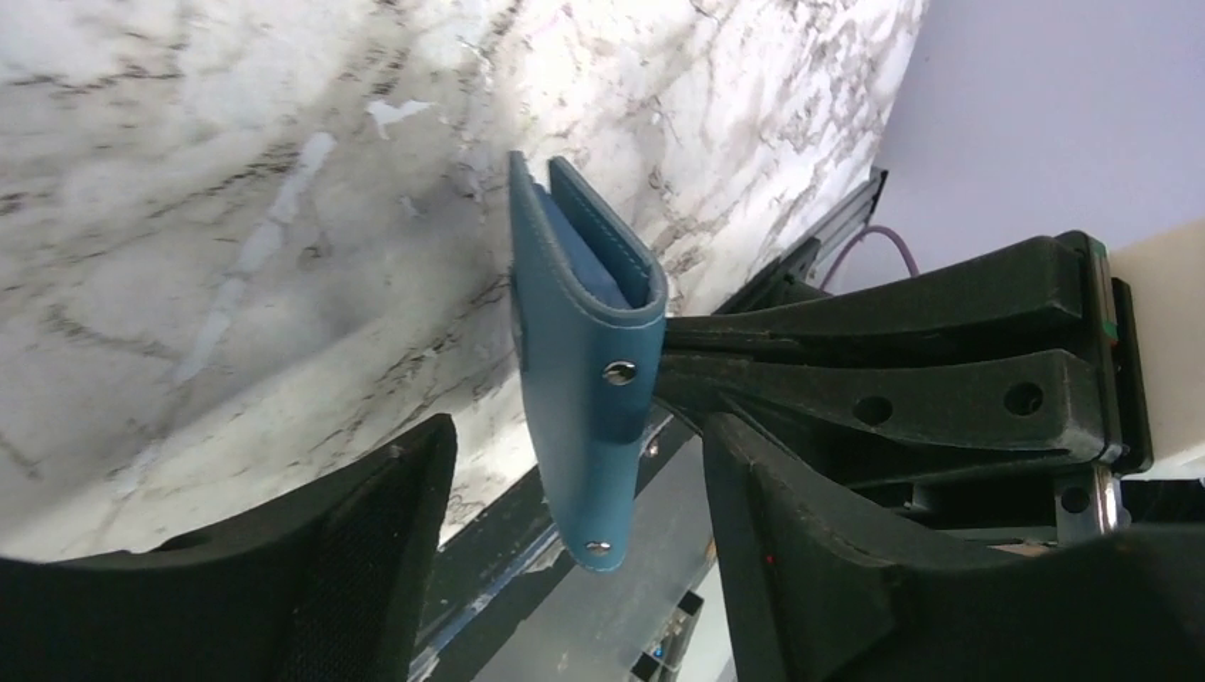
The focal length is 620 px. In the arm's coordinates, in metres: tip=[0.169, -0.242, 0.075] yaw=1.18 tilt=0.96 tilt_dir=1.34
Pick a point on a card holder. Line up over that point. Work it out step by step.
Card holder: pixel (587, 276)
Where the gripper would land: (578, 425)
Gap right in the image ≈ 0.012 m
Gap up in the image ≈ 0.035 m
Image right, in the arm's axes = (cos(yaw), sin(yaw)) = (cos(1.18), sin(1.18)) = (0.381, 0.925)
Image up, in the arm's axes = (-sin(yaw), cos(yaw)) = (-0.925, 0.381)
Move = gap right * image right + gap up * image up = 0.012 * (0.381, 0.925) + 0.035 * (-0.925, 0.381) = (-0.028, 0.024) m
Target = tip + move = (0.169, -0.242) + (-0.028, 0.024) = (0.141, -0.218) m
Distance to move = sqrt((-0.028)^2 + 0.024^2) = 0.037 m
Lined up already (within 0.02 m)? 0.037 >= 0.02, so no
